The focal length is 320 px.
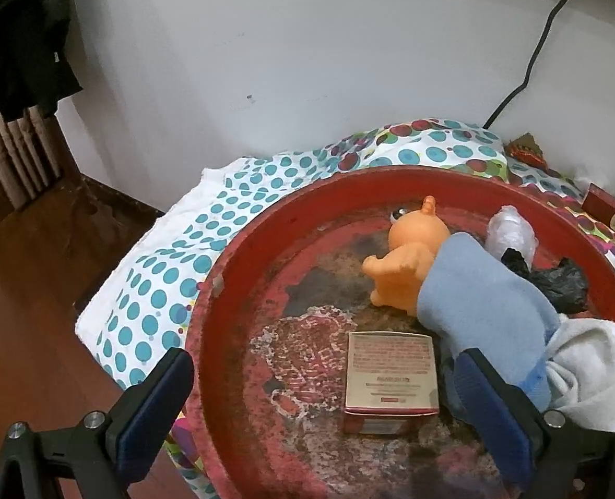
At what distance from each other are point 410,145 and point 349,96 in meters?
0.203

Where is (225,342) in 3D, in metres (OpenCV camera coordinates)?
(-0.052, 0.058, 0.193)

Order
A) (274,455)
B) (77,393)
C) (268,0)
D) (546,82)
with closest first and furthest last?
1. (274,455)
2. (546,82)
3. (268,0)
4. (77,393)

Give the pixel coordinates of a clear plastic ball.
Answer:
[510,231]

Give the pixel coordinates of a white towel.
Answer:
(596,375)

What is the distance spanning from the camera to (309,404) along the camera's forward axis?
0.171 meters

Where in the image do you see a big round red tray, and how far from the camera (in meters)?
(241, 270), 0.220 meters

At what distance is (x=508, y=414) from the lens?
65mm

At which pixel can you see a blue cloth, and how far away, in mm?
(482, 317), 130 mm

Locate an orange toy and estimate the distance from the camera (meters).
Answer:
(408, 265), 0.183 meters

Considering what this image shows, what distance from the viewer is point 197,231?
0.526m

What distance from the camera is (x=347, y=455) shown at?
14.8 cm

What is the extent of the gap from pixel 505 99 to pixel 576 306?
31.9cm

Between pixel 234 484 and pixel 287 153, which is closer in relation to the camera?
pixel 234 484

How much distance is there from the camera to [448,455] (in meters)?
0.140

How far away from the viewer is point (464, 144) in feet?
1.124

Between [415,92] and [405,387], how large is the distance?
1.413 feet

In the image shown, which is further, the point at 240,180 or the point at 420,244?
the point at 240,180

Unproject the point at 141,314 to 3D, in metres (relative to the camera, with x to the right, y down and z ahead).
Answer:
(-0.210, 0.080, 0.362)

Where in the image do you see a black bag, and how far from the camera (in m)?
(559,279), 0.170 m

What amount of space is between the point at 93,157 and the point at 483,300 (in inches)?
71.06

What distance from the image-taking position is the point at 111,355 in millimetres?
349

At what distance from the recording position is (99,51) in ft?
2.536
